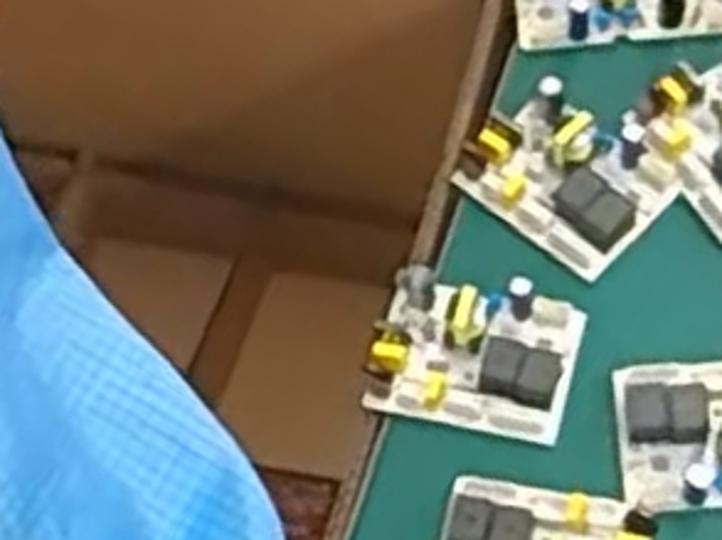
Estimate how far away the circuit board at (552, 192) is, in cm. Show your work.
Edge pixels: (489, 117), (645, 230)
True size ≈ 8.3 cm
Apparent size = √((645 − 489)² + (230 − 117)²) = 193 px
Focal length ≈ 1630 px
Depth = focal length × true size / apparent size = 1630 × 8.3 / 193 = 70.1 cm
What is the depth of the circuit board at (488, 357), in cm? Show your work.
Edge pixels: (374, 331), (574, 370)
True size ≈ 8.3 cm
Apparent size = √((574 − 374)² + (370 − 331)²) = 204 px
Depth = focal length × true size / apparent size = 1630 × 8.3 / 204 = 66.3 cm
